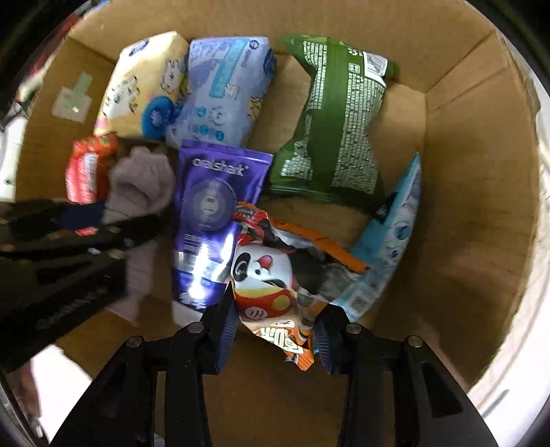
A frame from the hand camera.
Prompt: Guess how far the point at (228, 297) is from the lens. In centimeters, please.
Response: 9.4 cm

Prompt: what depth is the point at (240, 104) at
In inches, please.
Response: 4.1 in

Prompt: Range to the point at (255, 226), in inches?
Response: 3.8 in

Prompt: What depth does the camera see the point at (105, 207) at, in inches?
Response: 4.4 in

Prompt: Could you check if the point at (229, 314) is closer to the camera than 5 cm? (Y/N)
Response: N

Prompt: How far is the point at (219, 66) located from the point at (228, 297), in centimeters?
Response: 13.2 cm

